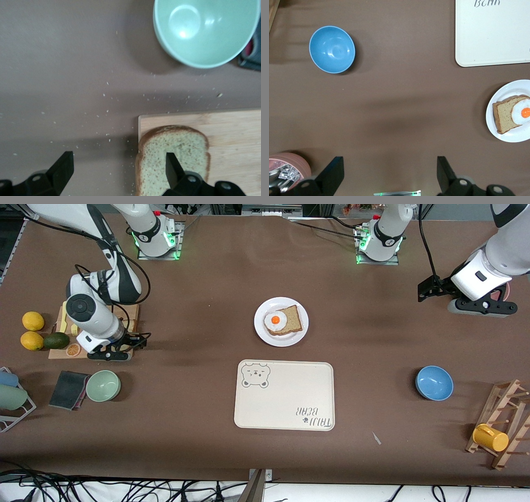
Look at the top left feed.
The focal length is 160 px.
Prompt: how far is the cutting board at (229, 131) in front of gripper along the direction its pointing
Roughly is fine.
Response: 3 in

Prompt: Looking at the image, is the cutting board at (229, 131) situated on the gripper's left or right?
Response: right

